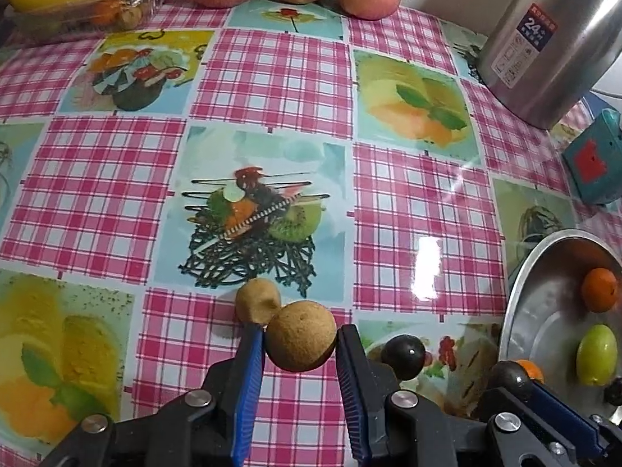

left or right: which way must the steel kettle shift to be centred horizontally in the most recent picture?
left
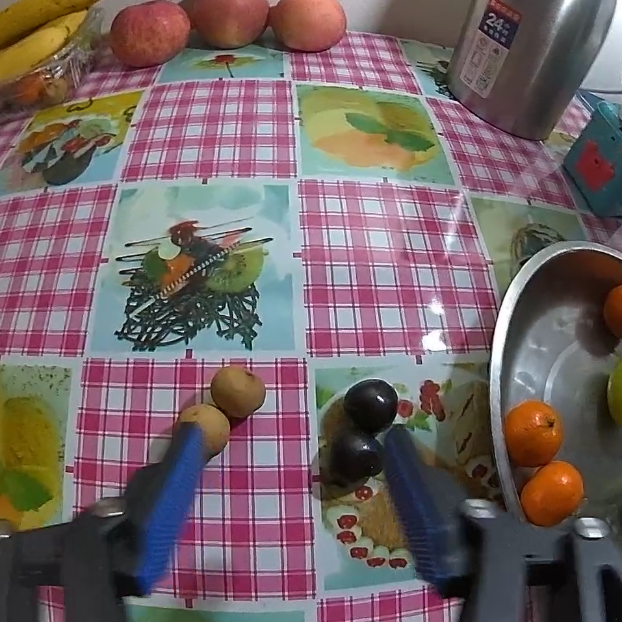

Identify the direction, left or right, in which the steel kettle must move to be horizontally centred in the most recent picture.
left
